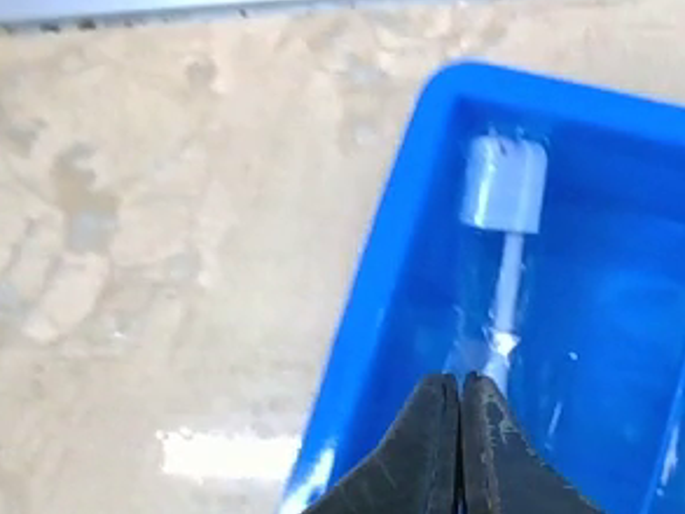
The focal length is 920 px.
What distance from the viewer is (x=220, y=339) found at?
358 mm

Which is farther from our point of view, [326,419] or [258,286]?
[258,286]

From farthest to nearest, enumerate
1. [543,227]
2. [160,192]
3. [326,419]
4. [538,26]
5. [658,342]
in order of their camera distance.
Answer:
1. [160,192]
2. [538,26]
3. [543,227]
4. [658,342]
5. [326,419]

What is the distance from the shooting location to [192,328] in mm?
363

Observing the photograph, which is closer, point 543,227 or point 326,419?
point 326,419

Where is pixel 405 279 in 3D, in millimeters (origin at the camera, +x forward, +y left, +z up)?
(255, -18, -6)

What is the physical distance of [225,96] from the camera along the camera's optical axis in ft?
1.251

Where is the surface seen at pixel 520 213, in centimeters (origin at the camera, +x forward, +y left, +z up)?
(26.6, -5.2, 1.3)

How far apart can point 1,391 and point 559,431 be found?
0.726ft

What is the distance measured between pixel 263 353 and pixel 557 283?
113mm

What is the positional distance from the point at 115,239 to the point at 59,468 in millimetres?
91

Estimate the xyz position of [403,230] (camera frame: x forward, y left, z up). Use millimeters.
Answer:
(254, -17, 7)

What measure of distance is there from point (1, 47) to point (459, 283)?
0.251m

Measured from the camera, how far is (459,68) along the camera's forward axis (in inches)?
10.23

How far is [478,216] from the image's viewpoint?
26.4 centimetres

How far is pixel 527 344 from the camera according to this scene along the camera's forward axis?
317mm

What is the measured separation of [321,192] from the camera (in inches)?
14.12

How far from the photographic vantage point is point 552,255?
319 mm

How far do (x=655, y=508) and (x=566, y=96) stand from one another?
0.140 metres

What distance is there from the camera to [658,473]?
292mm

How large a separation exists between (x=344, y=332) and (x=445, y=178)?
0.052 metres

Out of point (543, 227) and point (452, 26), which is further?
point (452, 26)

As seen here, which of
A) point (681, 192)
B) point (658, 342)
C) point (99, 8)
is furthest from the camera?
point (99, 8)
